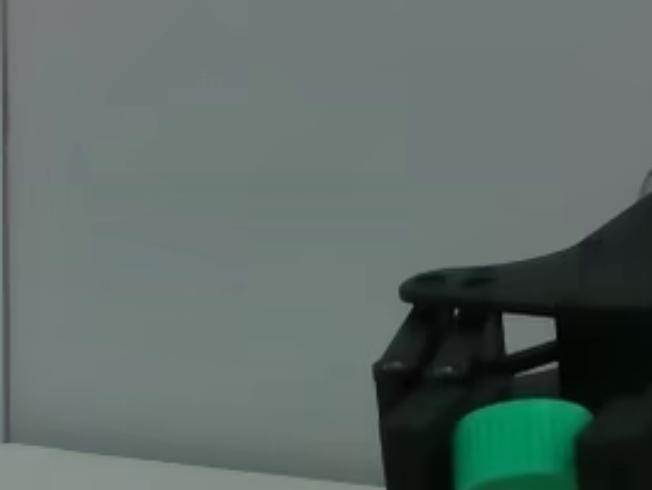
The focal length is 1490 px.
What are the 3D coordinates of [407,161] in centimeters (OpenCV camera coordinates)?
(4.3, -4.4, 81.4)

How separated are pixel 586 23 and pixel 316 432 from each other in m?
0.265

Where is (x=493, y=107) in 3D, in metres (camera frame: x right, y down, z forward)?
(0.087, -0.071, 0.801)

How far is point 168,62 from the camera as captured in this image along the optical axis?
2.712 feet

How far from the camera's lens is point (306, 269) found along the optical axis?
835 millimetres

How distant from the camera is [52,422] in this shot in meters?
0.879

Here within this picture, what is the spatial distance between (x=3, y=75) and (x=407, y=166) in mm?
229

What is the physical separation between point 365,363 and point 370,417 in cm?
3.2

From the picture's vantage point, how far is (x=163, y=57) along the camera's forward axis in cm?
82.6

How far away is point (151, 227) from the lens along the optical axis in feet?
2.775

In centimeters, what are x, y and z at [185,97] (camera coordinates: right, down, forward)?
(-7.7, -8.1, 82.9)

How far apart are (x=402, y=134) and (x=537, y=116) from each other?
0.231ft

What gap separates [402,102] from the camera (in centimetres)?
80.9

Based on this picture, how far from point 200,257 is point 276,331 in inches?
2.36

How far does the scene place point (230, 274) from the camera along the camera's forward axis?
0.843 meters

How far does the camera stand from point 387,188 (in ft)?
2.687

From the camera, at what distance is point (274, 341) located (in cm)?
84.6

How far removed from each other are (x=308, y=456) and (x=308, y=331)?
7.5 cm
